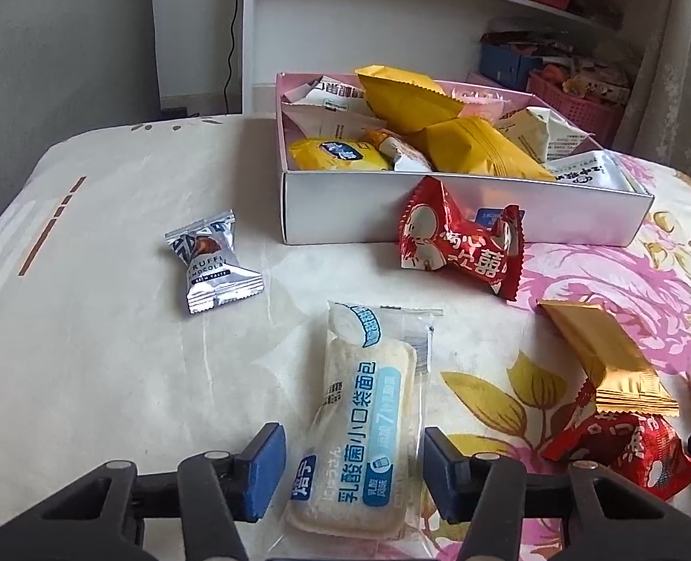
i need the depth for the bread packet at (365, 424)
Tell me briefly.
14.3 centimetres, roughly.
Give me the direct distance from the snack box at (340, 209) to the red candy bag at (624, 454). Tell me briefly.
Around 18.2 centimetres.
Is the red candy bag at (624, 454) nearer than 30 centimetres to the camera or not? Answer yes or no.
yes
